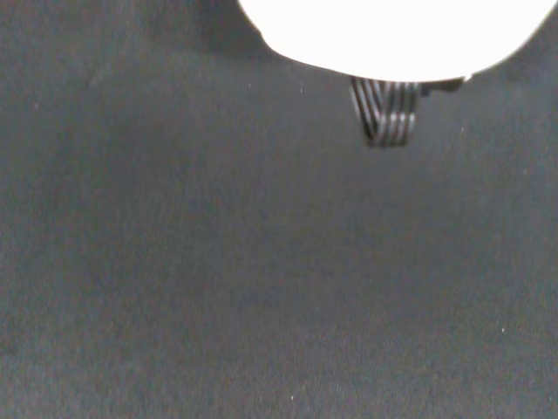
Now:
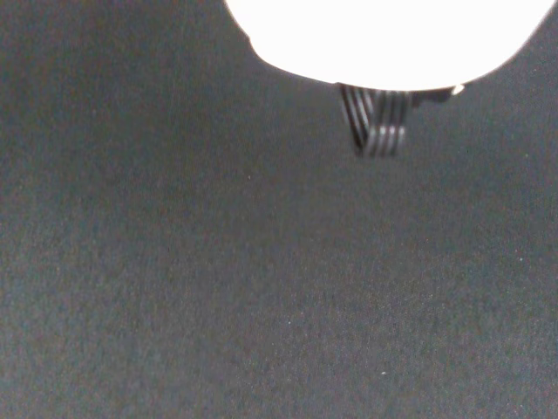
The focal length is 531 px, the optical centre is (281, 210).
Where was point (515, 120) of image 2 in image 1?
[484, 206]
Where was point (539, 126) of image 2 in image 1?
[506, 210]
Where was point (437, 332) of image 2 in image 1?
[432, 403]
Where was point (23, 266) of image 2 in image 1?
[46, 349]
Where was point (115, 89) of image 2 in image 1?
[136, 188]
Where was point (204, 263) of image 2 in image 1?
[212, 341]
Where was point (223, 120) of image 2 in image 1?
[229, 212]
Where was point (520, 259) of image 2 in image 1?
[504, 331]
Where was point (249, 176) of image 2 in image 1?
[253, 260]
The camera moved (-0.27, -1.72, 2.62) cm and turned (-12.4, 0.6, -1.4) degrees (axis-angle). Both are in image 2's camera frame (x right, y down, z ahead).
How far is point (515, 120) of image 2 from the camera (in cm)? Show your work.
In image 1: (484, 206)
Lens distortion: small
With the camera's turn undone = (484, 206) rotated by (12.4, -0.6, 1.4) degrees = (484, 94)
Parallax in x = 484 − 515 = -31 px
Pixels from centre = 484 − 281 = 203 px
Depth = (focal length × move right − pixels from centre × move ahead) ÷ parallax = (531 × (-0.27) − 203 × 2.62) ÷ (-31) = (-143.37 − 531.86) ÷ (-31) = -675.23 ÷ (-31) = 21.8 cm
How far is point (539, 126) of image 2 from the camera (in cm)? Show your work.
In image 1: (506, 210)
Lens distortion: small
With the camera's turn undone = (506, 210) rotated by (12.4, -0.6, 1.4) degrees = (506, 99)
Parallax in x = 506 − 539 = -33 px
Pixels from centre = 506 − 281 = 225 px
Depth = (focal length × move right − pixels from centre × move ahead) ÷ parallax = (531 × (-0.27) − 225 × 2.62) ÷ (-33) = (-143.37 − 589.5) ÷ (-33) = -732.87 ÷ (-33) = 22.2 cm
